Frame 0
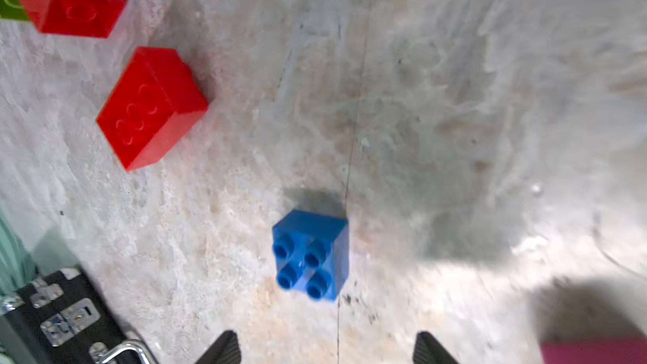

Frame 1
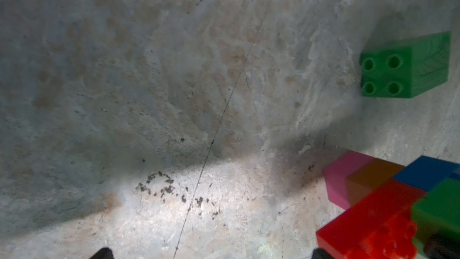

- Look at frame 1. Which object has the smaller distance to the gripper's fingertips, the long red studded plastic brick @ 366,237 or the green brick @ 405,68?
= long red studded plastic brick
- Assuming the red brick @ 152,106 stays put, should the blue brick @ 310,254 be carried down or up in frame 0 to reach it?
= up
